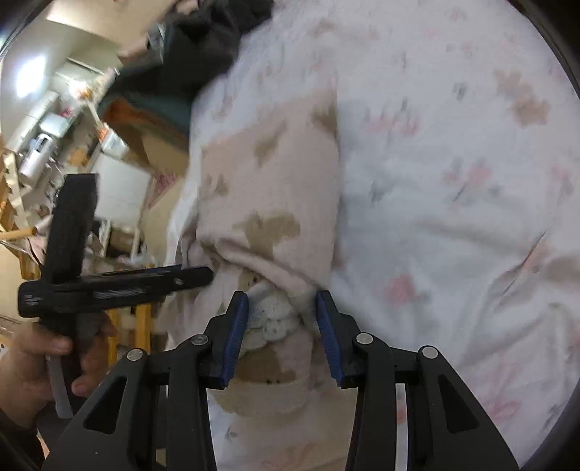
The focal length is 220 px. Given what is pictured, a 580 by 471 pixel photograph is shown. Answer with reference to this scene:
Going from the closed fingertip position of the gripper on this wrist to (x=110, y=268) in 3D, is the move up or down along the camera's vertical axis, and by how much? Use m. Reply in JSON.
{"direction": "down", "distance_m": 0.141}

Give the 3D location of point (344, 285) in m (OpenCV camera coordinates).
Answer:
(0.042, 0.030, 0.146)

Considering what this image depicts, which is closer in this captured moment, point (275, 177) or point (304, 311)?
point (304, 311)

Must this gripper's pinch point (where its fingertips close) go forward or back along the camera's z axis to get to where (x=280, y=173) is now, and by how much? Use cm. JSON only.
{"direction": "forward", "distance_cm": 2.3}

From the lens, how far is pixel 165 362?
0.222 feet

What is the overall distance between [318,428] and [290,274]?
0.402 ft

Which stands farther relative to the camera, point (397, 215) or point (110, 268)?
point (110, 268)

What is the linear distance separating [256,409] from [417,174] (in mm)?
195

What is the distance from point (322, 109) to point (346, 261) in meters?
0.128

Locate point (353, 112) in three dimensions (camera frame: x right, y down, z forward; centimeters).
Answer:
(6.8, -12.2, 18.1)

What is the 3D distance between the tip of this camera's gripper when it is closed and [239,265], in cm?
4.2

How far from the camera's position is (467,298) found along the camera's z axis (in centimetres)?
9.2

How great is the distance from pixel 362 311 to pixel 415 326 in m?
0.037

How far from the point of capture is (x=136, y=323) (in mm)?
1181

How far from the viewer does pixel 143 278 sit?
5.59 inches

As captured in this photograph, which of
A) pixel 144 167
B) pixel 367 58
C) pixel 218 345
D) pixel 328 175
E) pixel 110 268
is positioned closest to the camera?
pixel 218 345

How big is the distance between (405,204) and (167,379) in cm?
16.2

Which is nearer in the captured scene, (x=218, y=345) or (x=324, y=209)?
(x=218, y=345)

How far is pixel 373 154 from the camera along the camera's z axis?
15.8cm

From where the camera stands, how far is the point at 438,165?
4.84 inches

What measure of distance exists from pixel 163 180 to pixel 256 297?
2.361m

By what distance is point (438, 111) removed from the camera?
12.6 cm

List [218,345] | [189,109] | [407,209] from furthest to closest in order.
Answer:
[189,109]
[407,209]
[218,345]

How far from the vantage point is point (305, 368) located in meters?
0.123

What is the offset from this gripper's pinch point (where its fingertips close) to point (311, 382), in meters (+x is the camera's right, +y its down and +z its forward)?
(0.020, 0.064, 0.005)

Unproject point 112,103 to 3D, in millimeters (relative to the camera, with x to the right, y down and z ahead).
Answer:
(-295, -239, 248)

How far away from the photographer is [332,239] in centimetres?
14.3
